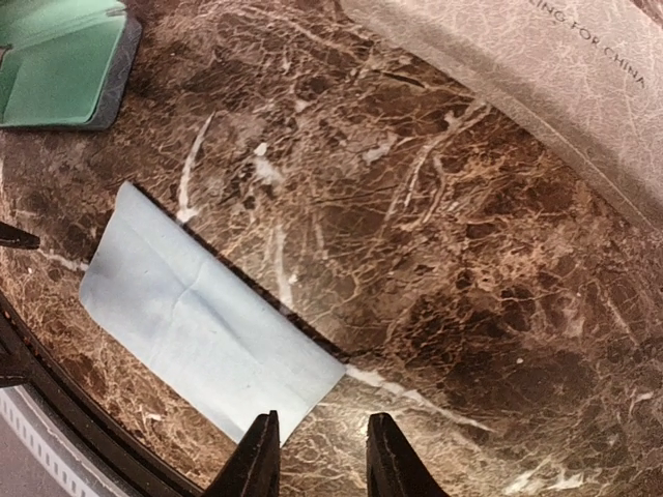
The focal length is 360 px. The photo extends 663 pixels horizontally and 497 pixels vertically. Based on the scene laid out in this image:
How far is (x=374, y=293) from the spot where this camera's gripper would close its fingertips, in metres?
0.058

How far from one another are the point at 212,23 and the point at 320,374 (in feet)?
0.564

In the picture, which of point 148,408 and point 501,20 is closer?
point 501,20

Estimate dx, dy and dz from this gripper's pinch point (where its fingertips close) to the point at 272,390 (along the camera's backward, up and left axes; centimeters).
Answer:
(-5.2, -0.9, 2.2)

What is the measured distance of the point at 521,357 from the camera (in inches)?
4.84

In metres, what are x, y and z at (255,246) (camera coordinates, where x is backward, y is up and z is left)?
(-0.145, 0.001, 0.028)

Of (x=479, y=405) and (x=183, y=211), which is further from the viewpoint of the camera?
(x=183, y=211)

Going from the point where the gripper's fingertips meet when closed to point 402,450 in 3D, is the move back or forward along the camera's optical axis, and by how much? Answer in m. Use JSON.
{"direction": "back", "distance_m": 0.023}

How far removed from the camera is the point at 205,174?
0.149 meters

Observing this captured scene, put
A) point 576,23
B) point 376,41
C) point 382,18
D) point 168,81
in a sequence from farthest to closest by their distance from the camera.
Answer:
1. point 168,81
2. point 376,41
3. point 382,18
4. point 576,23

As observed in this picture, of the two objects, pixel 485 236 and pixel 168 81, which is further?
pixel 168 81

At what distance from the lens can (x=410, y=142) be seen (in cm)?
13.0

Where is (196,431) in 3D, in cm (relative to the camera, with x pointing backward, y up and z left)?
(-15.8, -9.3, 6.4)

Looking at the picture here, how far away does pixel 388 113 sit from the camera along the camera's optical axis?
0.131 metres

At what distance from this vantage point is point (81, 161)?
168 mm

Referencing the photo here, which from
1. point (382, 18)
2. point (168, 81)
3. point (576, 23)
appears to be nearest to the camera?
point (576, 23)

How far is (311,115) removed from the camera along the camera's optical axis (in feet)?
0.451

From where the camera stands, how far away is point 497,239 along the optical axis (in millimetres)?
124

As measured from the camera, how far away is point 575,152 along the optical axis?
0.101 m

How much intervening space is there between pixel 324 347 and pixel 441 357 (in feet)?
0.155

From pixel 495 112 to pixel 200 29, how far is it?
0.470 feet

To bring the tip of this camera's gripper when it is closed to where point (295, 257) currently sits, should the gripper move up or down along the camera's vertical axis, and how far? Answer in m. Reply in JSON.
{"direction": "up", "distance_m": 0.049}

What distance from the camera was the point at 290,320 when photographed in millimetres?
144

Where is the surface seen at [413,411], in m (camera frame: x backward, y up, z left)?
(-0.134, -0.067, -0.038)

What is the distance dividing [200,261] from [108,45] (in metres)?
0.130

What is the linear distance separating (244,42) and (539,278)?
16.2 cm

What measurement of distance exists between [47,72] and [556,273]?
0.314 meters
